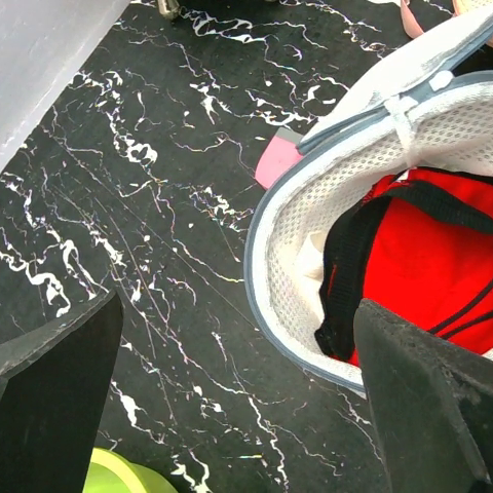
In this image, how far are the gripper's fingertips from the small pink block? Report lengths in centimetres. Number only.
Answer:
24.0
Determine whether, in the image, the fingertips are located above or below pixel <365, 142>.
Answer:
below
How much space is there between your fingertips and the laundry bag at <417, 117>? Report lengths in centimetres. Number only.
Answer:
14.3
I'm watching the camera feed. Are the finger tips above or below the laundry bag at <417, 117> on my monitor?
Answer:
below
